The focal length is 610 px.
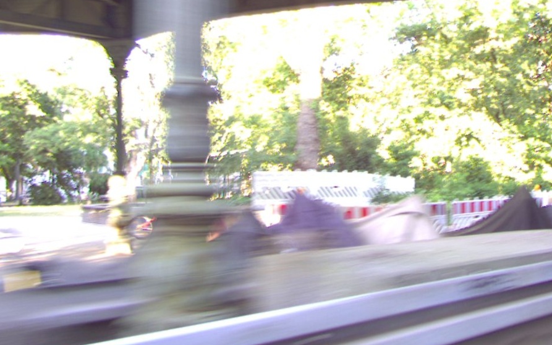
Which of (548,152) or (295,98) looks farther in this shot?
(548,152)

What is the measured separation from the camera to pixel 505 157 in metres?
25.6

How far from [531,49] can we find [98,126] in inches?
1226

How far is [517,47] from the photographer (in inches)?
1163

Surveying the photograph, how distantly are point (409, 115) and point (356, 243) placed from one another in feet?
64.4

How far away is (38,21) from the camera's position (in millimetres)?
13063

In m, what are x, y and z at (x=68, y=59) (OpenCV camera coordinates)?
(-16.50, -8.69, 49.53)

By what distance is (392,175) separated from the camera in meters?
18.9

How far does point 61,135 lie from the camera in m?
42.7

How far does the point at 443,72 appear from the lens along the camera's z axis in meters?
25.3

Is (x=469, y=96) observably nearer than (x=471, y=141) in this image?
No

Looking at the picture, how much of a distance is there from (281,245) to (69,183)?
57166 mm

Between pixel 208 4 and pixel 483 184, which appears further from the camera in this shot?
pixel 483 184

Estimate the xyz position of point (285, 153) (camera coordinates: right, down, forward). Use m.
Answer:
(0.31, -0.61, 19.86)

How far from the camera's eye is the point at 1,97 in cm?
4975

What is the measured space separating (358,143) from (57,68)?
31.3 metres

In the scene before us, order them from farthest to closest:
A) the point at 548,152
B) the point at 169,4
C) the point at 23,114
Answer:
the point at 23,114, the point at 548,152, the point at 169,4

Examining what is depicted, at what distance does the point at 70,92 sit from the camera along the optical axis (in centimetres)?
4370

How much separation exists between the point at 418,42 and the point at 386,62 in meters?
15.5

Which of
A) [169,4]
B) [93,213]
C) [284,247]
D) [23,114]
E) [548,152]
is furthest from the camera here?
[23,114]

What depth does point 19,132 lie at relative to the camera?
50860 mm

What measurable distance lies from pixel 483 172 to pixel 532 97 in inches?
275

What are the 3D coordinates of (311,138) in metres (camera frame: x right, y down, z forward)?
(1.15, -1.07, 19.79)
